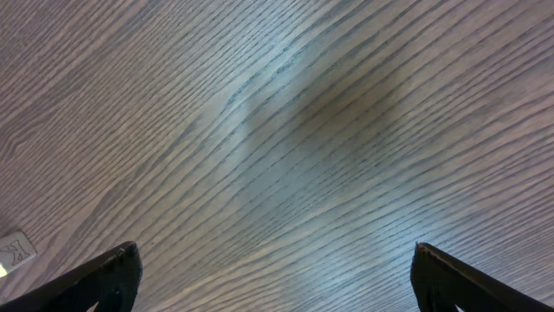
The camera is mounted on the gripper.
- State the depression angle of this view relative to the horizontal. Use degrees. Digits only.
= 73
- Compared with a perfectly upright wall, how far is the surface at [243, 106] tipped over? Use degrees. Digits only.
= 90
